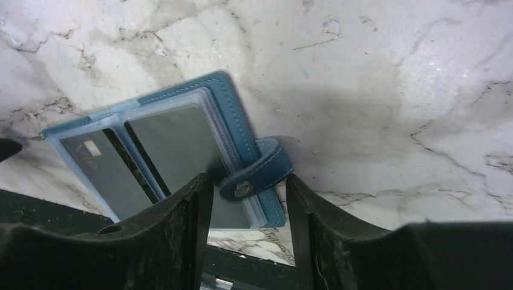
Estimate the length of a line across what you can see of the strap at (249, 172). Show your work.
Real span ≈ 4.2 cm
Edges: (219, 192), (284, 150)
Apparent span = √((284 − 219)² + (192 − 150)²) = 77 px
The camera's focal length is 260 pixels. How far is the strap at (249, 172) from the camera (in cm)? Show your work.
Distance = focal length × real span / apparent span = 260 × 4.2 / 77 = 14.2 cm
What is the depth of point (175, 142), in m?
0.151
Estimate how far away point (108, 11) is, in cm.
12.8
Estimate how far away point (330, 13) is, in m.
0.101
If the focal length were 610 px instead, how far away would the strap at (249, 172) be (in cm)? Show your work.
Distance = focal length × real span / apparent span = 610 × 4.2 / 77 = 33.3 cm
